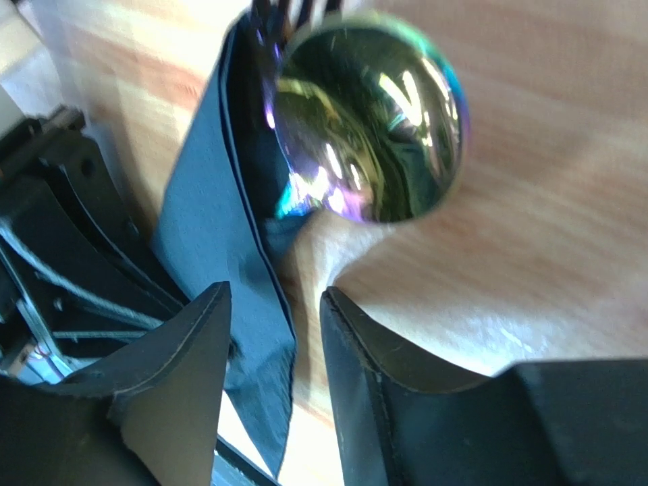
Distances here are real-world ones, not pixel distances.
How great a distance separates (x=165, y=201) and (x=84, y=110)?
5.9 centimetres

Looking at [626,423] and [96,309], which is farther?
[96,309]

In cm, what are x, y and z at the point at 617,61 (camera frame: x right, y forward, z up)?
(4.8, 7.6, 3.0)

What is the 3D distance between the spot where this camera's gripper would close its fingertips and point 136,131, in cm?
8.3

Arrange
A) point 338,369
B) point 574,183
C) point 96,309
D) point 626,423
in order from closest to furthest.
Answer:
point 626,423, point 574,183, point 338,369, point 96,309

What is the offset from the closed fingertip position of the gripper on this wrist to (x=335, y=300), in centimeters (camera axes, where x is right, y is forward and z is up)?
(1.9, -2.2, 0.0)

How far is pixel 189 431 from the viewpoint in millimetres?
80

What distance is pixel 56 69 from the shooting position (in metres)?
0.168

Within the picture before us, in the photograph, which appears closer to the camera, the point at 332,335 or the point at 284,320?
the point at 332,335

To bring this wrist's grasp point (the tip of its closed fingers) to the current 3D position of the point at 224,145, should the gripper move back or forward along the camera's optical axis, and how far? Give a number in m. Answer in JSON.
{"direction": "back", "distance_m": 0.020}

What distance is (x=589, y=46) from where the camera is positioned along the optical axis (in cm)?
7.7

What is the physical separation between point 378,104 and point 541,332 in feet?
0.238

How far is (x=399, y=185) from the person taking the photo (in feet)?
0.303

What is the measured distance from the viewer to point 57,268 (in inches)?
5.73

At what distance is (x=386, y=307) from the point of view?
140 mm

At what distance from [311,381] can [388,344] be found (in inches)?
4.30

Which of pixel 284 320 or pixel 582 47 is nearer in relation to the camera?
pixel 582 47

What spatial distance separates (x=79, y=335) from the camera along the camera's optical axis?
0.177 metres

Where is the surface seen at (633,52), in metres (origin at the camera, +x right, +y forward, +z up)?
(0.050, 0.075, 0.031)

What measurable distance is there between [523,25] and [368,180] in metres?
0.039

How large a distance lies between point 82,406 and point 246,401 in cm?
19.1

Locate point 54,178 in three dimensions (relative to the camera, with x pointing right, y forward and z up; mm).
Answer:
(-98, 148, 23)

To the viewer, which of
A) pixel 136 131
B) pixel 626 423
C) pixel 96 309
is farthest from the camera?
pixel 96 309

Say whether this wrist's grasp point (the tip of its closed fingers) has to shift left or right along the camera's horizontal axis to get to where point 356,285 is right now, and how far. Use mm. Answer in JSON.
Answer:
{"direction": "right", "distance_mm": 26}

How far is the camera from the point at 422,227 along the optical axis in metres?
0.116

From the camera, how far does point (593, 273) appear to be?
0.099 meters

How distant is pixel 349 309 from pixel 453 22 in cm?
7.1
